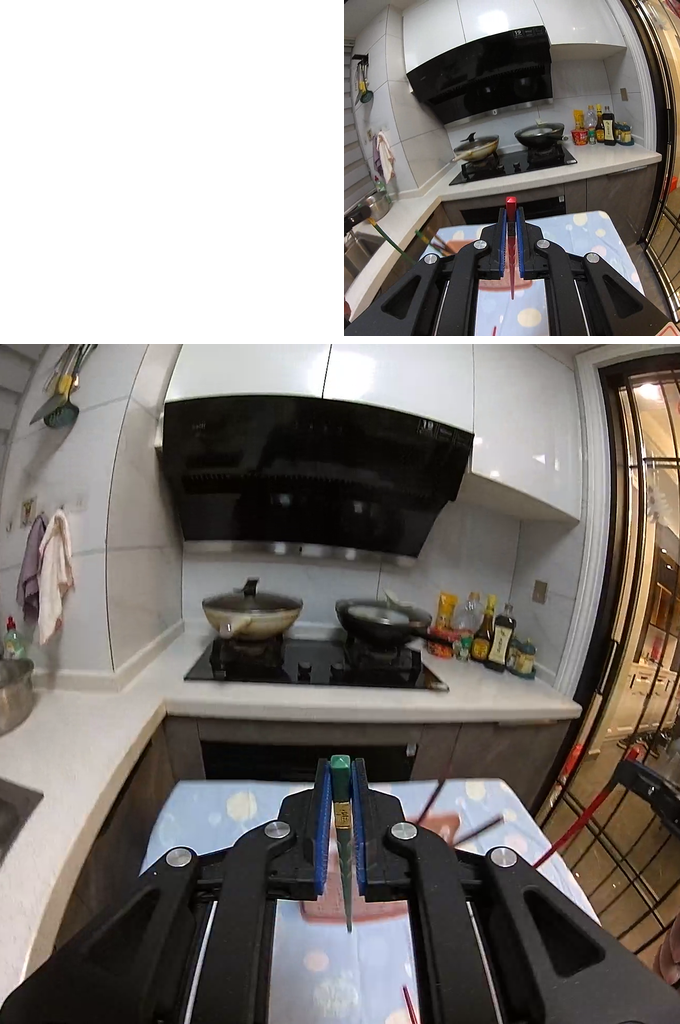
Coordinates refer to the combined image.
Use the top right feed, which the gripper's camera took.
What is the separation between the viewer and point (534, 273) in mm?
64

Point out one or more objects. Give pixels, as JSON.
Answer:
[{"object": "holder", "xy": [451, 245]}, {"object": "red chopstick", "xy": [512, 258]}]

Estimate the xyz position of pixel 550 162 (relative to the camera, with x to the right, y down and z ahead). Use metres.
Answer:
(0.218, -0.032, 0.884)

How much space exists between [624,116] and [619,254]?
3.435ft

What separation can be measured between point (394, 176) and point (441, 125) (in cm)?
58.8

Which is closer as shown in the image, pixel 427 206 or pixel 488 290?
pixel 488 290

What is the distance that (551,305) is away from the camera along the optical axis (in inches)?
1.75

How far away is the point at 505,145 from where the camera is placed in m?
1.31

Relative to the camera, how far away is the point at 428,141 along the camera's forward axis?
101.6cm

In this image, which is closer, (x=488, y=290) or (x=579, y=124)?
(x=488, y=290)

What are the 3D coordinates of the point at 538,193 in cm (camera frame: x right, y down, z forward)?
(13.4, 12.3, 78.0)

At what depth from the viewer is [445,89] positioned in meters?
0.86

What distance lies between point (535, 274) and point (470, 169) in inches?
40.37

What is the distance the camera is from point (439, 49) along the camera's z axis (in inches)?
27.67

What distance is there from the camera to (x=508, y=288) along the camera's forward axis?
316 millimetres

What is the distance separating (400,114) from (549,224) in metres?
0.98

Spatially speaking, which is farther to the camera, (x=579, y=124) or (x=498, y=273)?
(x=579, y=124)

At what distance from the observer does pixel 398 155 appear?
2.542 ft
